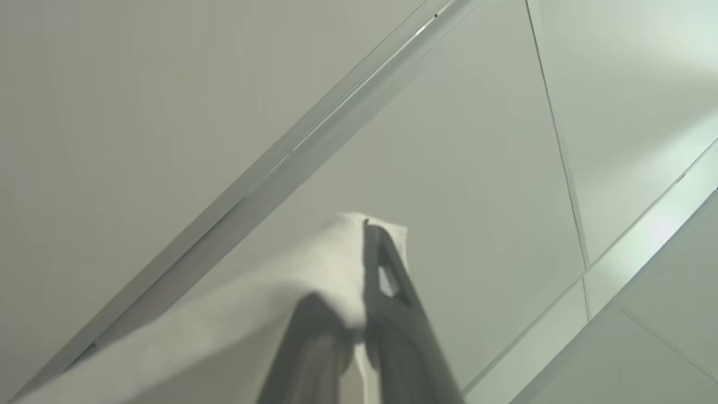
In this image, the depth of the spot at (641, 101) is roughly 35.8in.
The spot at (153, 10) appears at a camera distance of 15.8in.
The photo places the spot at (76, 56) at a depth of 15.2in.
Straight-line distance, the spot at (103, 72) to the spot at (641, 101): 38.1in.
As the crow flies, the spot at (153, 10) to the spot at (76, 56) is 3.1in.
